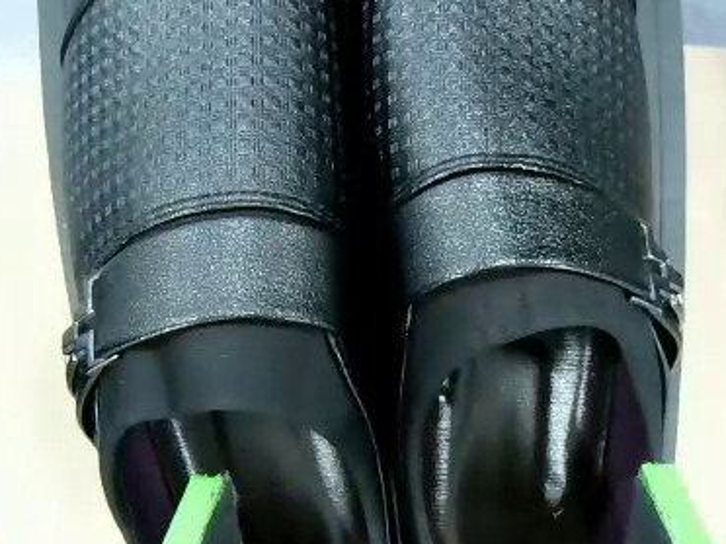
How far does the camera sit from the point at (613, 45) (centimetres)? Tell me briefly.
=> From where the picture was taken, the point at (613, 45) is about 16.4 cm away.
How far into the scene is the point at (563, 155), counting from the camera (centimetres)? Tell me briefly.
=> The range from the camera to the point at (563, 155) is 14.9 cm.
Under 6.5 cm from the camera, the point at (438, 326)?
=> no
Along the viewing direction, how far away is the point at (127, 190) (centimetres)? Tell me briefly.
=> The point at (127, 190) is at a depth of 15.2 cm.
How far does the point at (438, 326) sit from the point at (563, 155) (centimetres)? Tell me briefly.
=> A string stretched from the point at (563, 155) to the point at (438, 326) would measure 4.7 cm.
